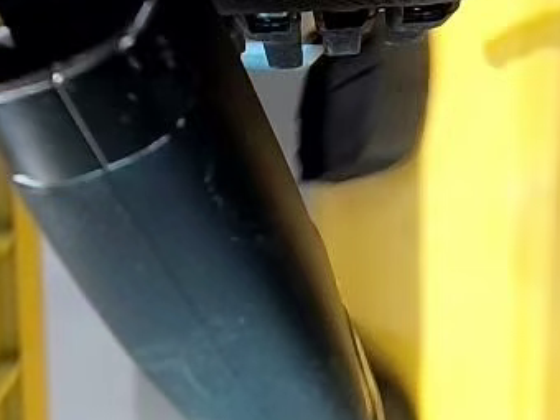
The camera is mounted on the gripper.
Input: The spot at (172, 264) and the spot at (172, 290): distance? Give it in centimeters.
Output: 0.4 centimeters.
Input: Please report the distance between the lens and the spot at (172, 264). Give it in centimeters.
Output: 6.2 centimeters.
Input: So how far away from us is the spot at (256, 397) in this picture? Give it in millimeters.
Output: 76 millimeters.
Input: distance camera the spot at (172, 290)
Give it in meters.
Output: 0.064 meters.
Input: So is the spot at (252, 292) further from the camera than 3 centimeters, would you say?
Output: Yes.
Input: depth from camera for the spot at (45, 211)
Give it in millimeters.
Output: 59 millimeters.
